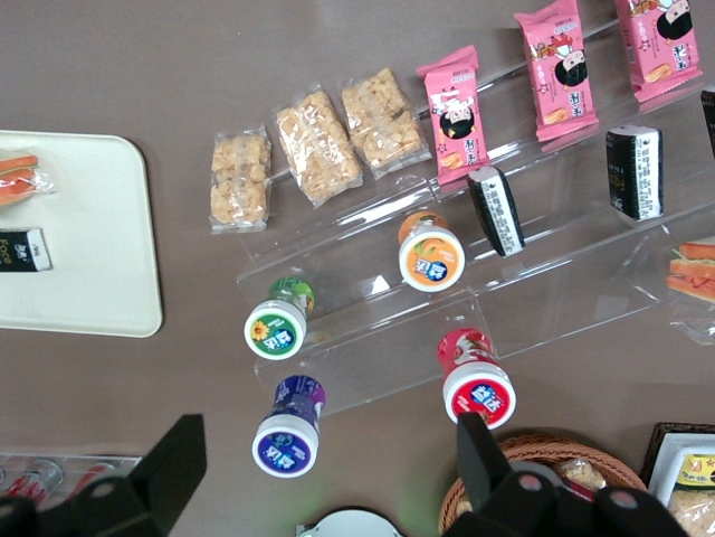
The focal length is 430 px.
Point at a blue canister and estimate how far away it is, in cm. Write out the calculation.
Location: (286, 441)
Endpoints: (278, 475), (303, 376)
Size in the image = √((303 - 278)² + (475 - 376)²) = 102 px
Real size ≈ 9.2 cm
Distance = focal length × real size / size in the image = 430 × 9.2 / 102 = 38.8 cm
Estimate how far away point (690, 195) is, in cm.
47.3
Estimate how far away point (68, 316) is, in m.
0.596
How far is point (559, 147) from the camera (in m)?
0.413
